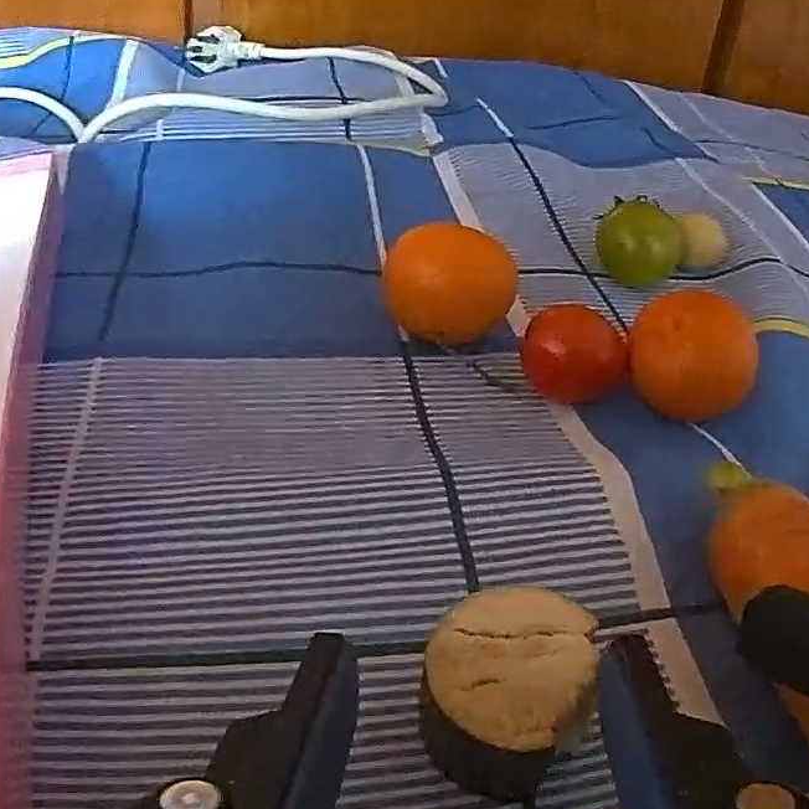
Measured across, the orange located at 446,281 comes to 0.039m.
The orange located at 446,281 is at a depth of 0.216m.
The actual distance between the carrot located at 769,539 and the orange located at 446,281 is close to 0.116m.
